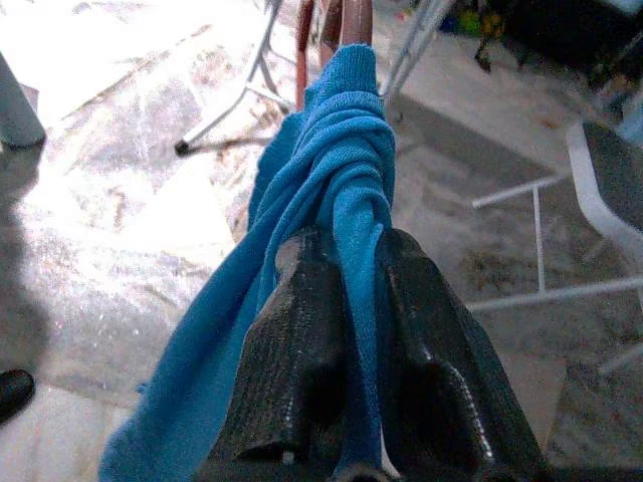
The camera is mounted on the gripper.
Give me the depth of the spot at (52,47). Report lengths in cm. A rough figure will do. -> Close to 109 cm.
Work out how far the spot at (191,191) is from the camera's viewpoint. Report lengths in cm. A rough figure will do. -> Maybe 96 cm.
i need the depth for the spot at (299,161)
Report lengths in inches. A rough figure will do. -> Estimated at 4 in.
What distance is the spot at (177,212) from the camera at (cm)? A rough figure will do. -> 92 cm.
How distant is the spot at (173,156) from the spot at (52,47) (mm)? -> They're about 468 mm apart.
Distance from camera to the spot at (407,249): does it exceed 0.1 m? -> Nope
